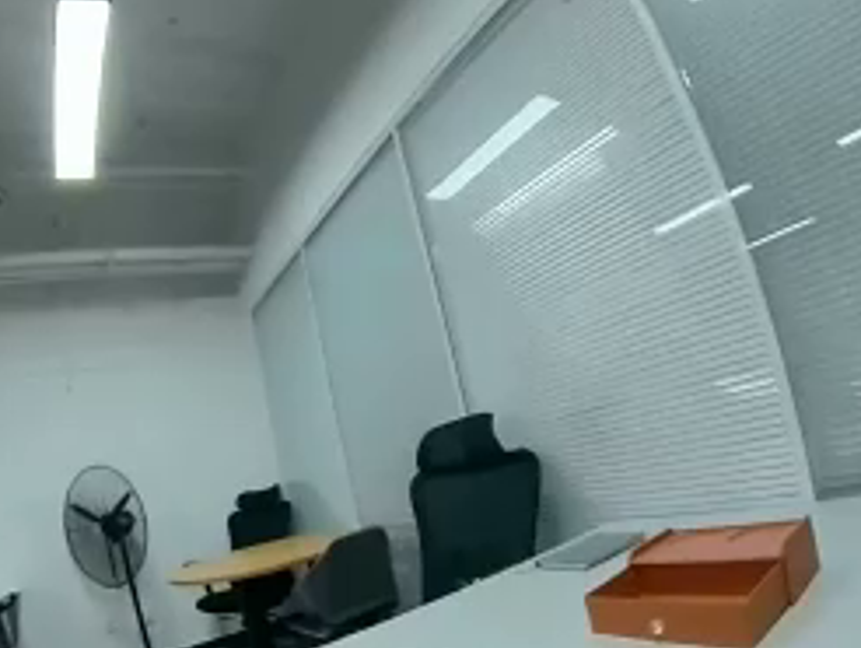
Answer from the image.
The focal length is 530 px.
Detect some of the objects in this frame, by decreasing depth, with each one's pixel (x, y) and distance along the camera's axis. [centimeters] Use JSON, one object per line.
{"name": "black office chair", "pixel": [260, 516], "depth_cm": 363.1}
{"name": "black office chair", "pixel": [474, 502], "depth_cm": 170.2}
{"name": "gray tablet", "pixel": [586, 551], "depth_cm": 114.9}

